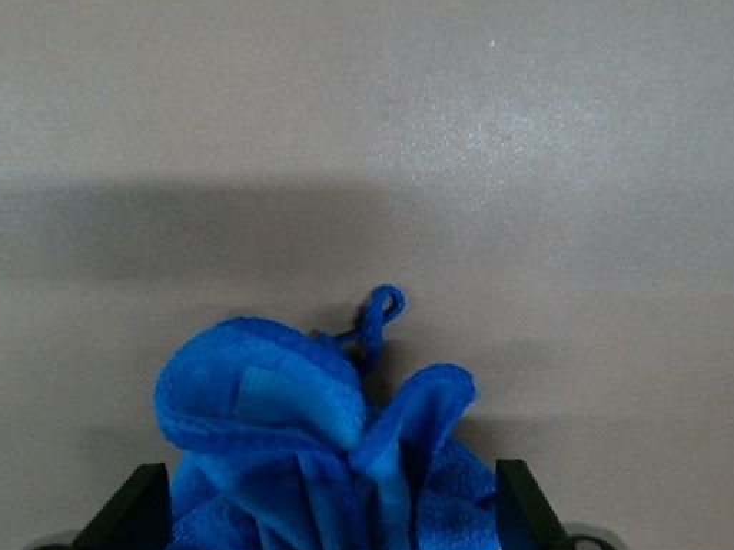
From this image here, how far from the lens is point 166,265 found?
0.534 feet

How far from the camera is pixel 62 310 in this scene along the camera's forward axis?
16.5 centimetres

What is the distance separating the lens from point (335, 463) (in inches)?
5.42

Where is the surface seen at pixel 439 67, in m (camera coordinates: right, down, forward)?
(0.020, -0.058, 0.153)

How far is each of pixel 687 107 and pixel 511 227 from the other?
6.0 cm

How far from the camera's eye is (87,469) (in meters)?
0.174

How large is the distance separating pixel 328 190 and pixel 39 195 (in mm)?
84

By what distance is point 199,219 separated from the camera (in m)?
0.160

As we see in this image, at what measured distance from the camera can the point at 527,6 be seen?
15.0 centimetres

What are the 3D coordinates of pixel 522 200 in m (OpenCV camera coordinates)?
(0.045, -0.021, 0.159)

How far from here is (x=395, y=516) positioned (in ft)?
0.454

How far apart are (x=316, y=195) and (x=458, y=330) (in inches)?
2.29

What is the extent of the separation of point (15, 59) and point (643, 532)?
237mm

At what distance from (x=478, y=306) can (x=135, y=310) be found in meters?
0.102

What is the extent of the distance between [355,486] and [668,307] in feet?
0.348

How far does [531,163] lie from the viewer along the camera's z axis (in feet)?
0.517

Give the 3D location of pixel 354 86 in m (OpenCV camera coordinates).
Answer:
(-0.004, -0.053, 0.154)

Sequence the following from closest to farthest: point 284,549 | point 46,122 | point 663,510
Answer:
1. point 284,549
2. point 46,122
3. point 663,510

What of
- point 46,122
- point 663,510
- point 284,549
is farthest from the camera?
point 663,510

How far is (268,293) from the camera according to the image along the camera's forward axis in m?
0.164

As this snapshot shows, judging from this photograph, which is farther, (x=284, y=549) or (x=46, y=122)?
(x=46, y=122)
